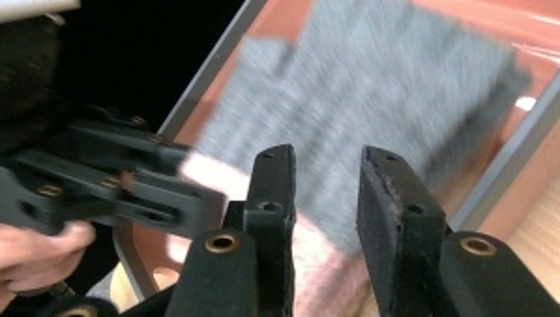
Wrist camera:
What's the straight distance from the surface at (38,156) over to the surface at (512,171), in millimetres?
189 millimetres

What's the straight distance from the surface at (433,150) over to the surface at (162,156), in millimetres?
130 millimetres

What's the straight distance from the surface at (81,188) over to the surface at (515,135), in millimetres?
166 millimetres

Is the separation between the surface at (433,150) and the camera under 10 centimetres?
No.

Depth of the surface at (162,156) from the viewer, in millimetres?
Its depth is about 208 millimetres.

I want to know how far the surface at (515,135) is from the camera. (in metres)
It's about 0.131 metres away.

